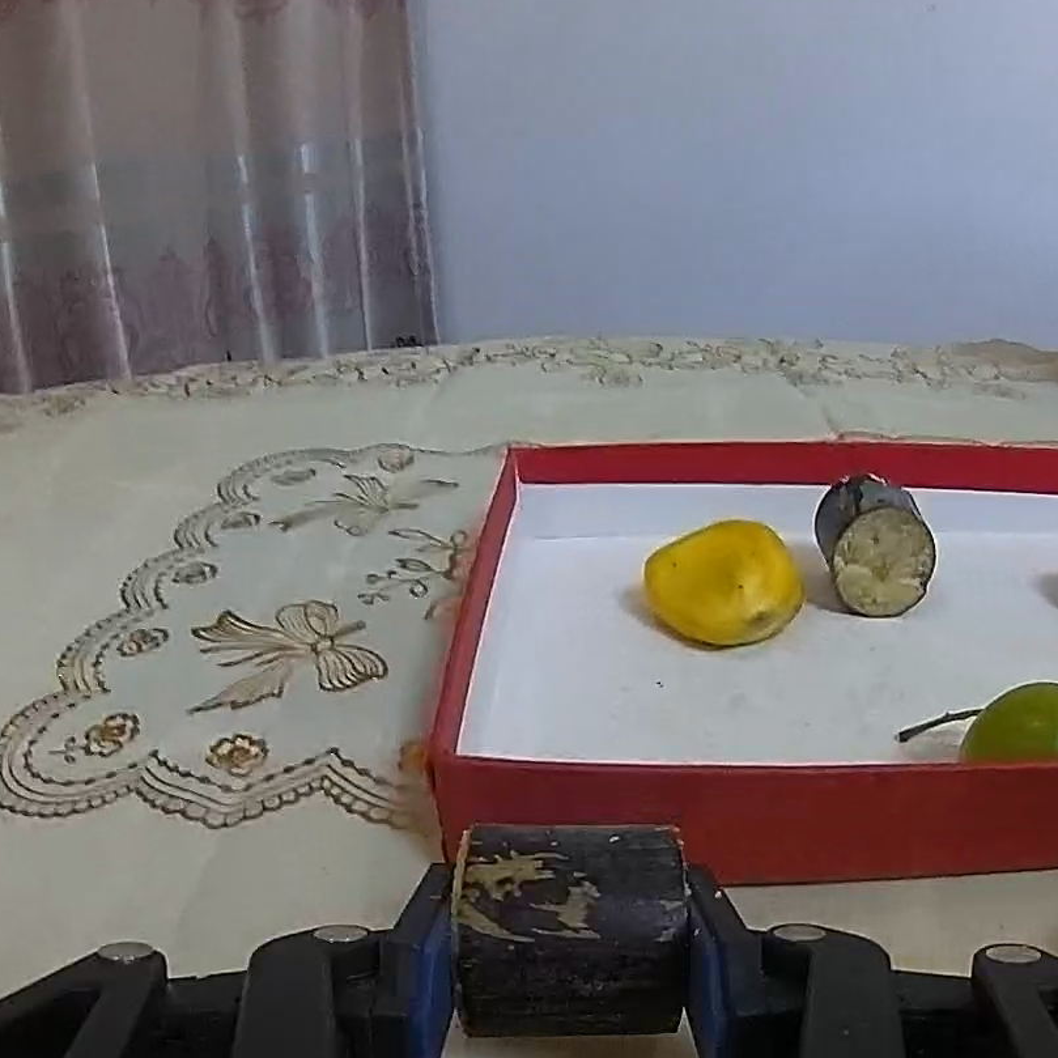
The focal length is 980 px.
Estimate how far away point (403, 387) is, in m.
0.555
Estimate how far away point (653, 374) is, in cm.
56.7
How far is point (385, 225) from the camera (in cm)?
129.2
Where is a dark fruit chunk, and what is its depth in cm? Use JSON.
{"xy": [569, 929], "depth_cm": 13.1}
